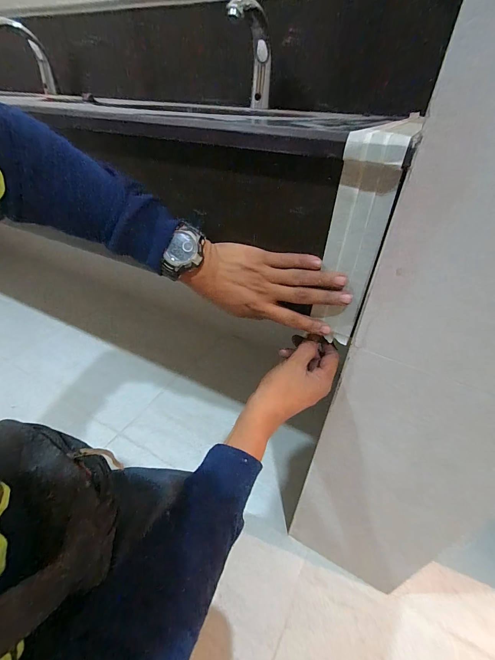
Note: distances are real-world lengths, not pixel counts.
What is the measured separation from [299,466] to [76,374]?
905 millimetres

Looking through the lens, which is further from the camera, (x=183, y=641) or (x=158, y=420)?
(x=158, y=420)

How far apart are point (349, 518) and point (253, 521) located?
30.4 cm

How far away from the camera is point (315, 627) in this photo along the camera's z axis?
0.595 metres

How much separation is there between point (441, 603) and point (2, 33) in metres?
1.876

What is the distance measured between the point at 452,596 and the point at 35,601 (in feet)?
2.665

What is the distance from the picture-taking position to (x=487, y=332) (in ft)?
0.913

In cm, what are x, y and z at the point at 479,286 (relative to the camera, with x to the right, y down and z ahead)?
(20.5, -3.8, 26.7)

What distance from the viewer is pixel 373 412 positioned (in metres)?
0.394

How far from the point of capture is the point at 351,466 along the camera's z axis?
47.1 cm

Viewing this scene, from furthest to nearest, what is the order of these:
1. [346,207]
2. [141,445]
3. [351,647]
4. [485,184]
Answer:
[141,445] > [351,647] > [346,207] > [485,184]

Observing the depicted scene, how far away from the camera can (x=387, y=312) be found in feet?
1.046

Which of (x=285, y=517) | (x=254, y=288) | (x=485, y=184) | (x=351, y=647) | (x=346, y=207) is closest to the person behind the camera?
(x=485, y=184)

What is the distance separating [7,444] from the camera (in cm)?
38.1

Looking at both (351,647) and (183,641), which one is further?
(351,647)

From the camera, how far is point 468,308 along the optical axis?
0.279 meters

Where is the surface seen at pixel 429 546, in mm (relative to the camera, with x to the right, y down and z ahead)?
(288, 342, 476)

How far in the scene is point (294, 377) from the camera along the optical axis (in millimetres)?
358

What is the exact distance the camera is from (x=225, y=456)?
32.9 cm

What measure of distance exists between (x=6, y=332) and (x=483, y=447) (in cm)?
163.6

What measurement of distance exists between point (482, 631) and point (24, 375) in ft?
4.933

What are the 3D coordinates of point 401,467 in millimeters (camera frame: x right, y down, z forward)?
(215, 193, 421)
